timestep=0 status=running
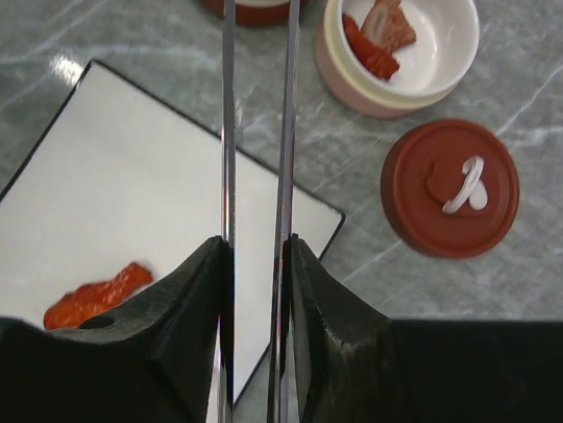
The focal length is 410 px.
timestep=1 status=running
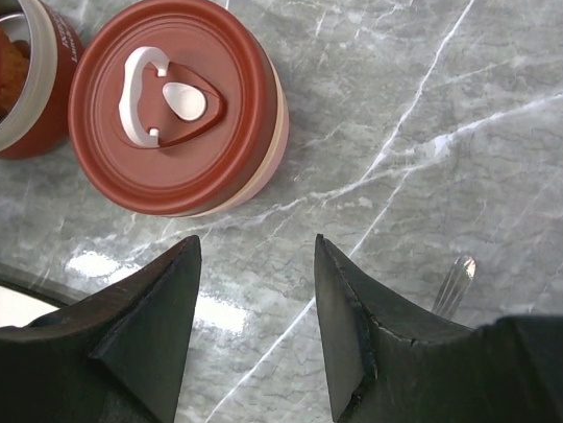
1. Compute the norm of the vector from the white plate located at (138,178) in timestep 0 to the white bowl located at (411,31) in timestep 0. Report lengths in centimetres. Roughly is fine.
24
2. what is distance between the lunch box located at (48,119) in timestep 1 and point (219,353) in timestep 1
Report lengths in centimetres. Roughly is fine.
19
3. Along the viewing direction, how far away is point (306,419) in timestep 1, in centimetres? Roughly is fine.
26
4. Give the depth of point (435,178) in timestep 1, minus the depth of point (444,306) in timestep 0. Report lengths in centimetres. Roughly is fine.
-10
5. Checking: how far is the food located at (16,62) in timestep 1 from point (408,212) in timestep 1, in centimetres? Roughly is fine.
24
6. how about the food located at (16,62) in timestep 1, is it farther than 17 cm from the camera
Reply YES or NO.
YES
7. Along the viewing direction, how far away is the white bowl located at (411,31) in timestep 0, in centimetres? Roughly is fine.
32
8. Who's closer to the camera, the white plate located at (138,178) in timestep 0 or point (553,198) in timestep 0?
white plate located at (138,178) in timestep 0
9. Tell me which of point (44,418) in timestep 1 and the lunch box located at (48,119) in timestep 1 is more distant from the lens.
lunch box located at (48,119) in timestep 1
